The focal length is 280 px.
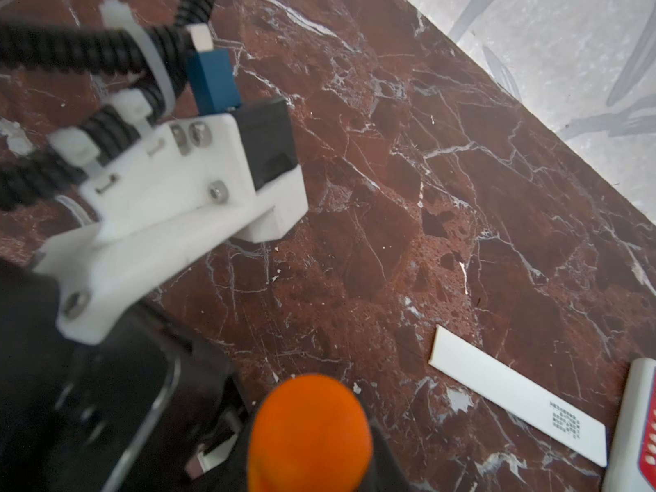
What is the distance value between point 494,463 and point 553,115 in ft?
1.412

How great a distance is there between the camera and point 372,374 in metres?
0.187

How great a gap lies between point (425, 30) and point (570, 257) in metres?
0.317

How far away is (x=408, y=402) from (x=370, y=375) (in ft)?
0.100

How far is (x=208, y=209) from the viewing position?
8.8 cm

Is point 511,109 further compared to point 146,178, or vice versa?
point 511,109

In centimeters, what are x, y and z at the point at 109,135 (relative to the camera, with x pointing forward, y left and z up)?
(6.5, 5.5, 2.6)

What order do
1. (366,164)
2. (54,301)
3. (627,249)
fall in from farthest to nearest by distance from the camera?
1. (627,249)
2. (366,164)
3. (54,301)

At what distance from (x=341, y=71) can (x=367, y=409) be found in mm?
292

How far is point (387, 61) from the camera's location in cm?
32.9

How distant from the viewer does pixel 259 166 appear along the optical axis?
9.1 centimetres

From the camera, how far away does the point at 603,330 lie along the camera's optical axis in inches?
11.06

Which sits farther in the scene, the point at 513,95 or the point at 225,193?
the point at 513,95

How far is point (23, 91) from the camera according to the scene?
0.568 feet

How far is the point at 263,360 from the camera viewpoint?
0.545 ft

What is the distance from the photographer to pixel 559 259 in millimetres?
298

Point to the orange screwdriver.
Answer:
[309,417]

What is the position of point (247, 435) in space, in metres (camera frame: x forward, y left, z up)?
(0.075, 0.023, -0.049)
